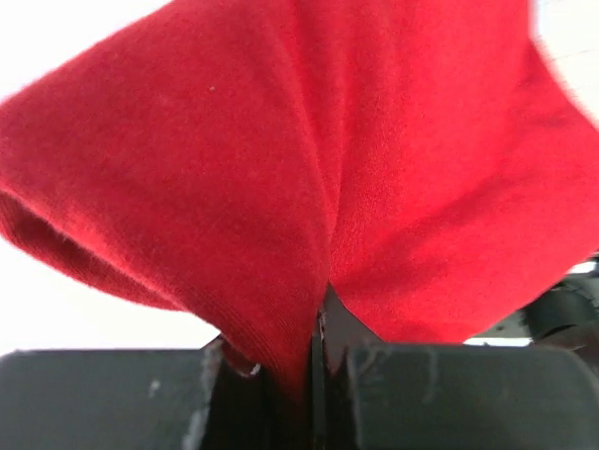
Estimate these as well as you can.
The estimated depth of the spot at pixel column 581, row 88 from the camera is 29.6 cm.
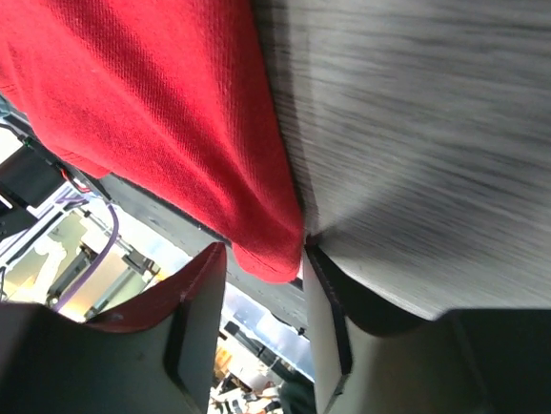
The estimated depth of the spot at pixel column 401, row 156 from the camera is 7.5 cm.
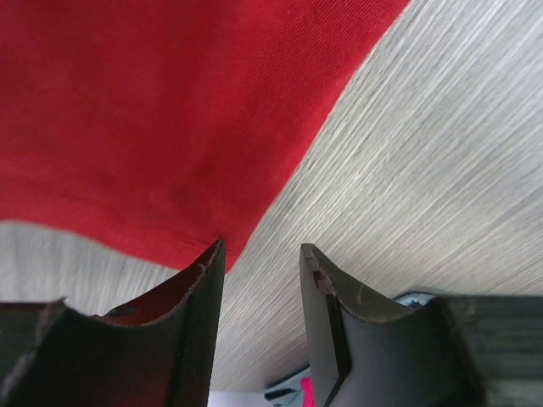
The estimated depth of the spot at pixel column 363, row 52 from the camera is 10.9 cm.
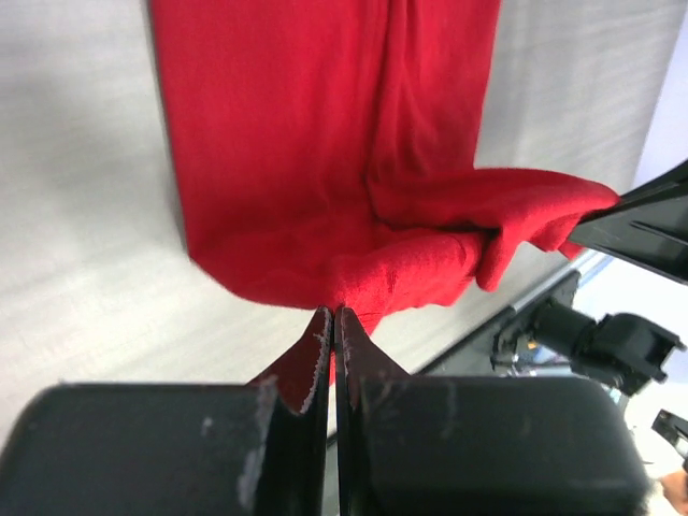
The estimated depth of the spot at pixel column 561, row 71 from the camera is 39.1 cm.
